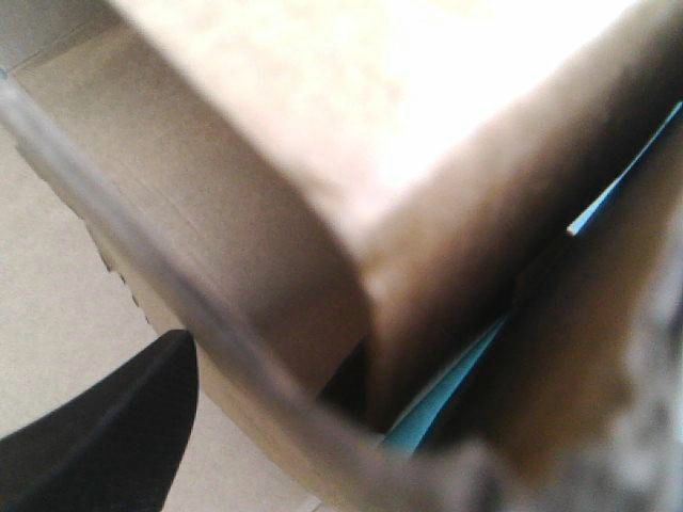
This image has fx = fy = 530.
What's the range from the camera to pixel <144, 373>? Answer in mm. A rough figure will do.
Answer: 95 mm
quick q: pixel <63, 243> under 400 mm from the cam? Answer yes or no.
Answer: Yes
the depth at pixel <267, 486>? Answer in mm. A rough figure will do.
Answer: 198 mm
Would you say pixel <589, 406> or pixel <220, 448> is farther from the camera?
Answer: Pixel <220, 448>
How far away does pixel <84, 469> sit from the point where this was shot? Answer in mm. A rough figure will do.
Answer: 72 mm
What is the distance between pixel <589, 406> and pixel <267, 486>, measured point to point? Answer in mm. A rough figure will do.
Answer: 146 mm
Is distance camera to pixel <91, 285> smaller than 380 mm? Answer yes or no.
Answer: Yes
